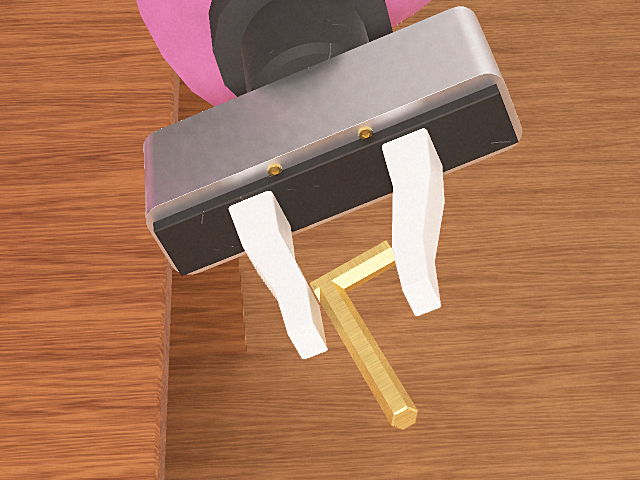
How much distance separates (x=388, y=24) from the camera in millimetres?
558

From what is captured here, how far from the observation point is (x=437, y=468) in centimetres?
150.9

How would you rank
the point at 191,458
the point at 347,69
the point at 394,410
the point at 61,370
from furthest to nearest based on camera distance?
1. the point at 191,458
2. the point at 61,370
3. the point at 347,69
4. the point at 394,410

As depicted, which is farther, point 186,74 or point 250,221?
point 186,74

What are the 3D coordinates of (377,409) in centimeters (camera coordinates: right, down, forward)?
(6.5, 19.2, 156.7)

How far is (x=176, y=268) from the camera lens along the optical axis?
0.501m

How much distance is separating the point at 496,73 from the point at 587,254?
4.262ft

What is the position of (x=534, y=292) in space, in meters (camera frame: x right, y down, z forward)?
(0.263, 0.064, 1.691)

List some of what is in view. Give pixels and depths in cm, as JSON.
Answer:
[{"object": "hex key", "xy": [360, 335], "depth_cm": 41.4}]

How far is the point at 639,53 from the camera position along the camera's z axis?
79.63 inches

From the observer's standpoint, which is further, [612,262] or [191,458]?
[612,262]

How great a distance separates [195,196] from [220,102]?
139 millimetres

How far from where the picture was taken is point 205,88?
2.026 feet

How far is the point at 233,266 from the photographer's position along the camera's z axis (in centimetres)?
152.6

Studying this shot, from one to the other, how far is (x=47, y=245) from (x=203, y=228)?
296mm

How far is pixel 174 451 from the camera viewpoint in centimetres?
153.1

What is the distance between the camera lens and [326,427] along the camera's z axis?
5.088 ft
